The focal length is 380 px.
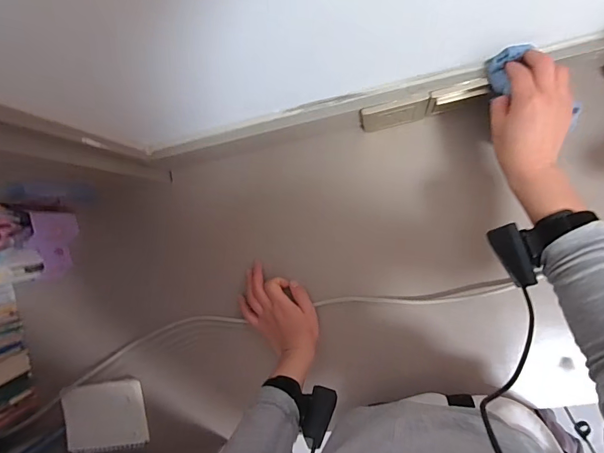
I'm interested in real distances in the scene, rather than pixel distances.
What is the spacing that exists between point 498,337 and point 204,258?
54.5cm

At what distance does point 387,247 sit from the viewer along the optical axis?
58.8 cm

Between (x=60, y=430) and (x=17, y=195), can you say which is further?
(x=60, y=430)

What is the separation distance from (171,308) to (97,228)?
0.208 m

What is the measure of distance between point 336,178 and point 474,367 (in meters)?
0.353

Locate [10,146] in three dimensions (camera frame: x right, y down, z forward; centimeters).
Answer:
(-38.5, -10.4, 53.7)

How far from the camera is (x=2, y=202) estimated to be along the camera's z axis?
1.860 ft

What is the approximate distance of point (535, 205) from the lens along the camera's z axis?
0.387 metres

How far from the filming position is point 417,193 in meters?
0.569

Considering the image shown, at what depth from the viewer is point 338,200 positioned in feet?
1.997

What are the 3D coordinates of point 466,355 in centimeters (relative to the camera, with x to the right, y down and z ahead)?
(24.7, 19.3, 54.8)

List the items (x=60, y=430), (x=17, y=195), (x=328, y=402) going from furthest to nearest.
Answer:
(x=60, y=430) → (x=17, y=195) → (x=328, y=402)

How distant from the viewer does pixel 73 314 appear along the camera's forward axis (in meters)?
0.734

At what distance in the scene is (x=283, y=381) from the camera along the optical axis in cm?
49.9

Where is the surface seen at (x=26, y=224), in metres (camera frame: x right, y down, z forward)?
(-0.398, -0.002, 0.581)

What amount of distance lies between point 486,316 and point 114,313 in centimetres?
66.2

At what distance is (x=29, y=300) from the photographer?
69.7 cm

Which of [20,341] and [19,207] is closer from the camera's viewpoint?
[19,207]

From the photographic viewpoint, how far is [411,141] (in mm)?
561

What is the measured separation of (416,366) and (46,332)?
2.141 feet

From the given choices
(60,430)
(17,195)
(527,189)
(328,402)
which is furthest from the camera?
(60,430)

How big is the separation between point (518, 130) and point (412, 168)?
18.2 centimetres
